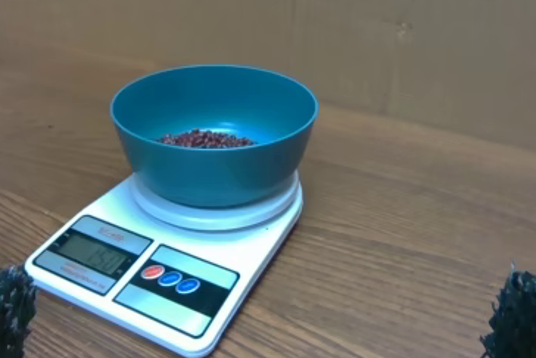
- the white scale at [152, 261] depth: 338mm
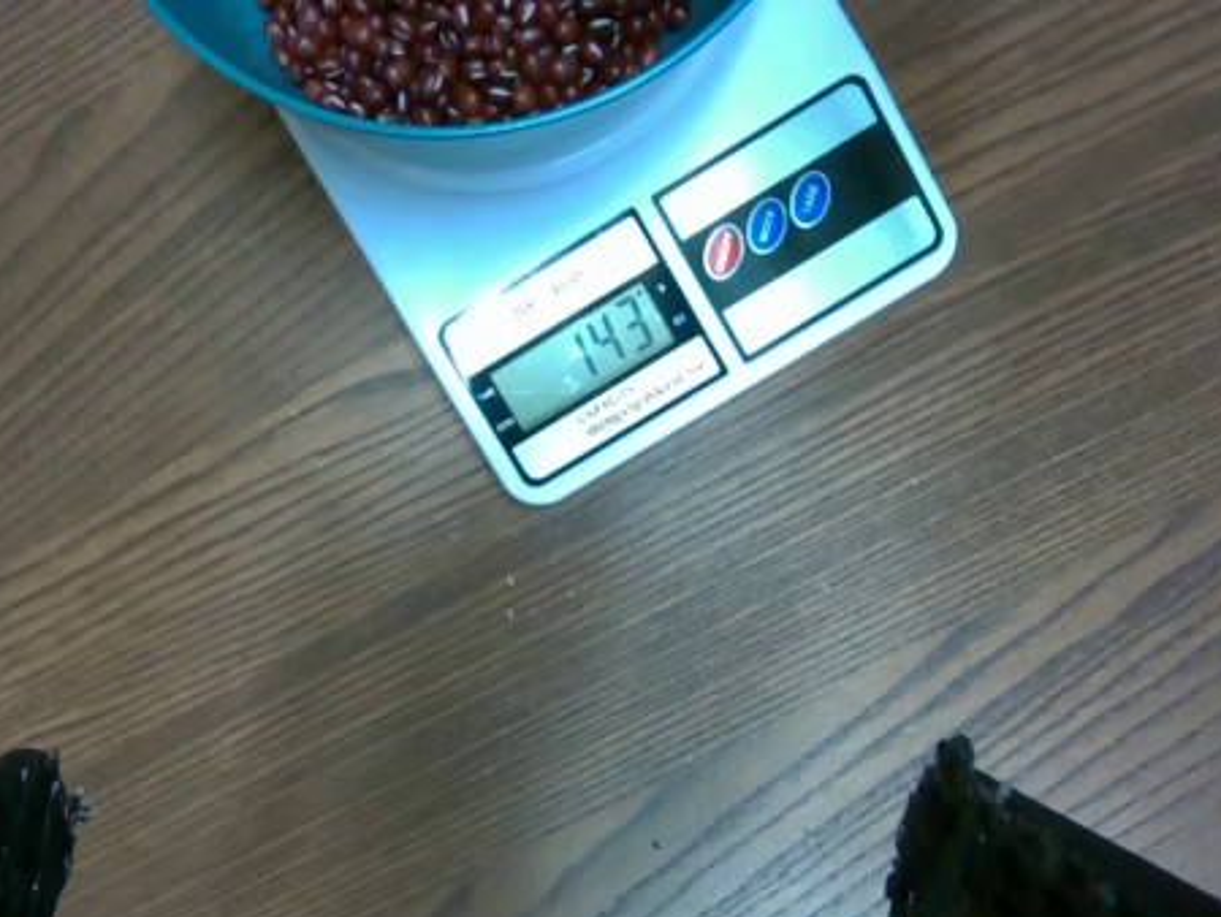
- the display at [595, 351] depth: 259mm
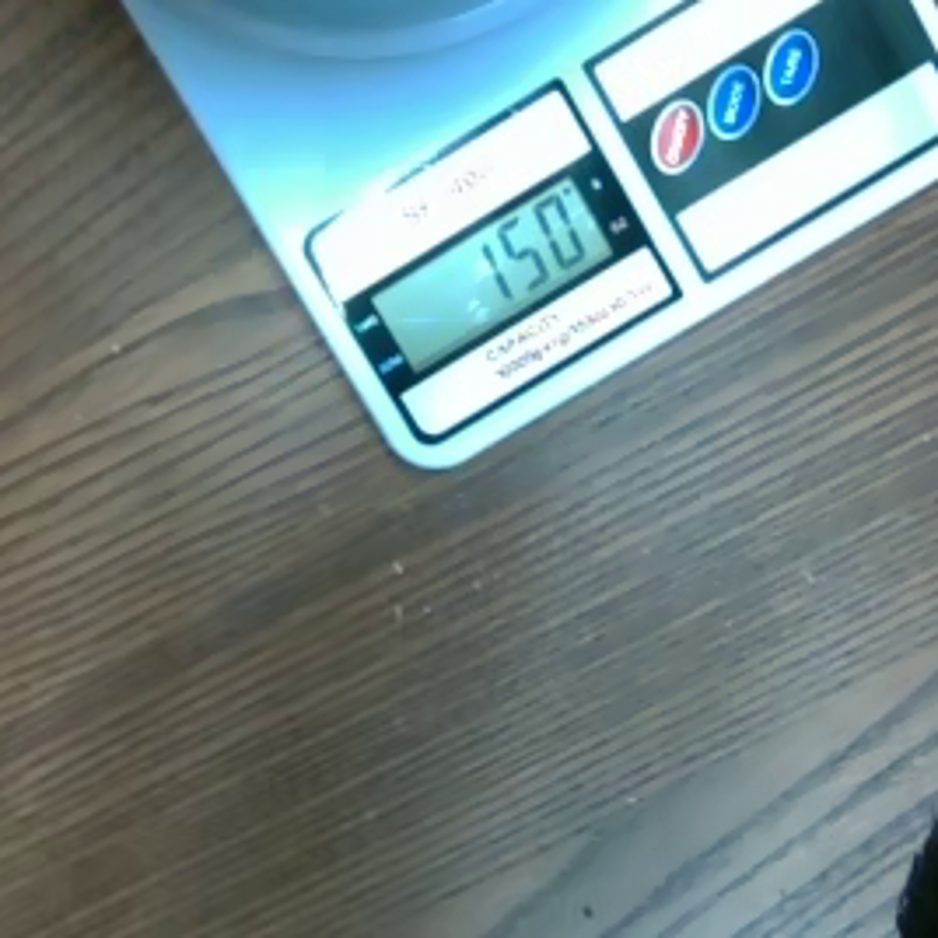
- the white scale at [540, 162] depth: 251mm
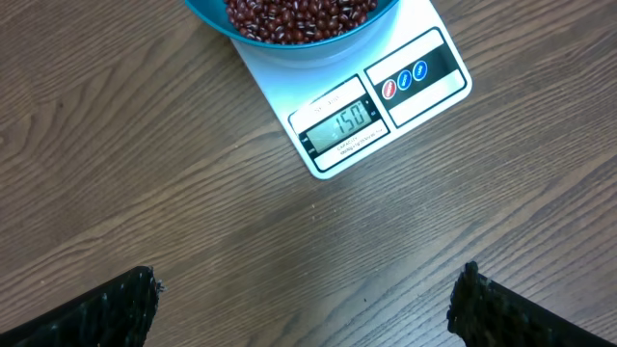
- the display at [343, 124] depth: 260mm
